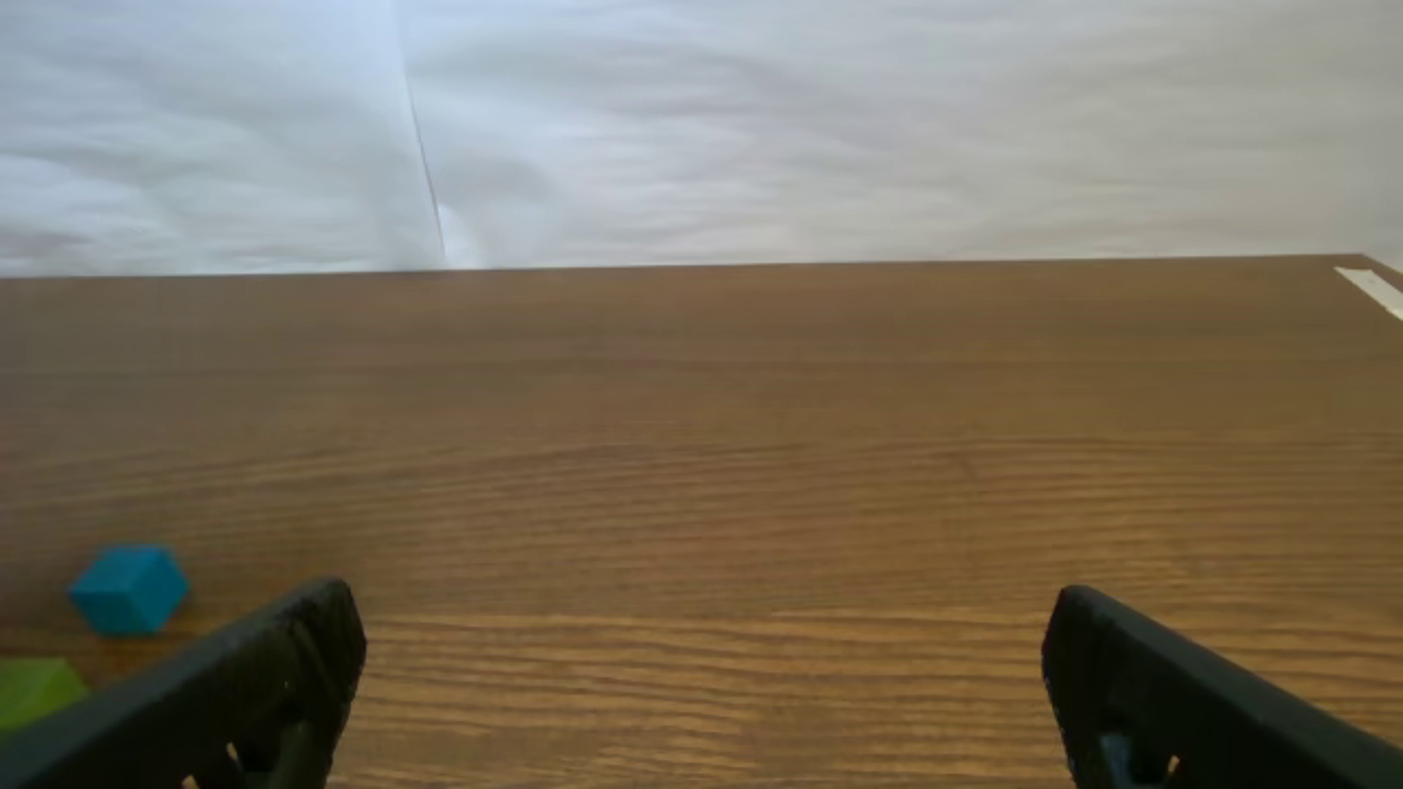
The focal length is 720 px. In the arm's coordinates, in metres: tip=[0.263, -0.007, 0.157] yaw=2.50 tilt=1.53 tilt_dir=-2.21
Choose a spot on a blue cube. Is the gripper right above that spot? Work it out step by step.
Blue cube: pixel (128, 590)
Where the gripper would land: below the picture
Error right in the picture ≈ -0.245 m
Error up in the picture ≈ 0.143 m
Picture right, in the arm's axes = (cos(yaw), sin(yaw)) = (cos(2.50), sin(2.50)) = (-0.801, 0.598)
Picture up, in the arm's axes = (-sin(yaw), cos(yaw)) = (-0.598, -0.801)
Move = error right * picture right + error up * picture up = -0.245 * (-0.801, 0.598) + 0.143 * (-0.598, -0.801) = (0.111, -0.261) m
Target = tip + move = (0.263, -0.007) + (0.111, -0.261) = (0.374, -0.268) m
Distance to move = sqrt(0.111^2 + (-0.261)^2) = 0.284 m
Lined up (within 0.02 m)? 0.284 >= 0.02, so no
